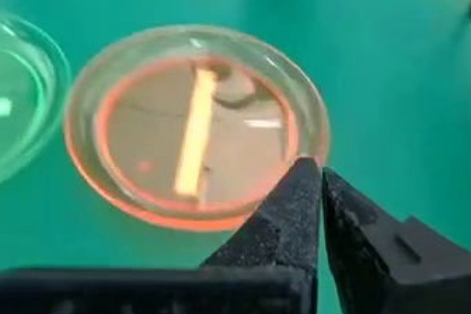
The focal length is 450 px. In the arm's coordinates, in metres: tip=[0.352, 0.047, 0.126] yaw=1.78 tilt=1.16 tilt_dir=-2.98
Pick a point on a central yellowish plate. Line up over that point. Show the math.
Central yellowish plate: pixel (192, 122)
Going straight down, the gripper lands: below the picture
Error right in the picture ≈ -0.045 m
Error up in the picture ≈ 0.126 m
Picture right, in the arm's axes = (cos(yaw), sin(yaw)) = (cos(1.78), sin(1.78)) = (-0.208, 0.978)
Picture up, in the arm's axes = (-sin(yaw), cos(yaw)) = (-0.978, -0.208)
Move = error right · picture right + error up · picture up = -0.045 · (-0.208, 0.978) + 0.126 · (-0.978, -0.208) = (-0.114, -0.070) m
Goal = tip + move = (0.352, 0.047) + (-0.114, -0.070) = (0.238, -0.023) m
Length of the move = √((-0.114)² + (-0.070)²) = 0.134 m
Already lined up (within 0.02 m)? 0.134 ≥ 0.02, so no
